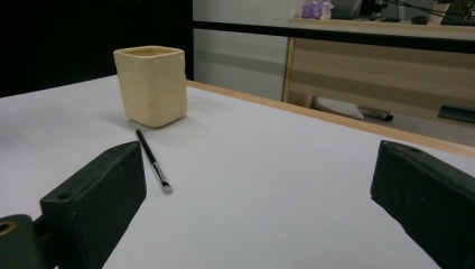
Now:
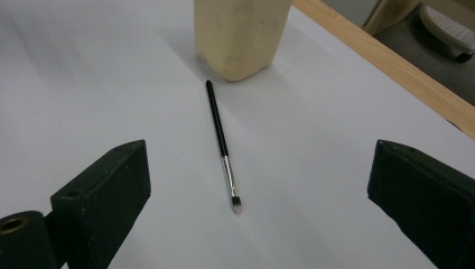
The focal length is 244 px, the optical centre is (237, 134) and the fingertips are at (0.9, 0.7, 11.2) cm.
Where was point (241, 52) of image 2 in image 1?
[156, 98]
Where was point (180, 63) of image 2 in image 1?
[113, 126]
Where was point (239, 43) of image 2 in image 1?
[152, 91]
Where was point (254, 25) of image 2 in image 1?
[160, 77]
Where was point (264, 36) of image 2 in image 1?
[171, 88]
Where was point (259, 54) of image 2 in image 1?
[172, 103]
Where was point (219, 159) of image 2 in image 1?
[148, 166]
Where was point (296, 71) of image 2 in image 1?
[208, 116]
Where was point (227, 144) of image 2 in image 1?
[156, 157]
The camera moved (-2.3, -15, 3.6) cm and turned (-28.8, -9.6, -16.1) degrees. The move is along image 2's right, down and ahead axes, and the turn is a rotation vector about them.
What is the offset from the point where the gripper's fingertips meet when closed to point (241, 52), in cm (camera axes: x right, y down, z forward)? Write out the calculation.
In image 1: (156, 98)
Lens distortion: small
Corrected for the turn = (156, 98) rotated by (28.8, 9.6, 16.1) degrees = (220, -67)
Disparity in y = -67 - 52 = -119 px
Pixels from centre = -67 - 134 = -201 px
Depth = (focal length * move down - pixels from centre * move ahead) / disparity = (244 * (-15) - (-201) * 3.6) / (-119) = (-3660 - (-723.6)) / (-119) = -2936.4 / (-119) = 24.7 cm
Right of the camera = (x - centre x) * depth / focal length = (241 - 237) * 24.7 / 244 = 0.4 cm
Down from the camera = (y - centre y) * depth / focal length = (52 - 134) * 24.7 / 244 = -8.3 cm
Offset = (right, down, depth) - fingertips = (0.4, -8.3, 24.7) - (0.9, 0.7, 11.2) = (-0.5, -9.0, 13.5) cm
Would the fingertips close on that exact spot? no
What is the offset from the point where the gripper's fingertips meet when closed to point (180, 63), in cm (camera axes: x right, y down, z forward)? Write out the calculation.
In image 1: (113, 126)
Lens distortion: small
Corrected for the turn = (113, 126) rotated by (28.8, 9.6, 16.1) degrees = (169, -39)
Disparity in y = -39 - 63 = -102 px
Pixels from centre = -39 - 134 = -173 px
Depth = (focal length * move down - pixels from centre * move ahead) / disparity = (244 * (-15) - (-173) * 3.6) / (-102) = (-3660 - (-622.8)) / (-102) = -3037.2 / (-102) = 29.8 cm
Right of the camera = (x - centre x) * depth / focal length = (180 - 237) * 29.8 / 244 = -7.0 cm
Down from the camera = (y - centre y) * depth / focal length = (63 - 134) * 29.8 / 244 = -8.7 cm
Offset = (right, down, depth) - fingertips = (-7.0, -8.7, 29.8) - (0.9, 0.7, 11.2) = (-7.9, -9.4, 18.6) cm
Would the fingertips close on that exact spot? no
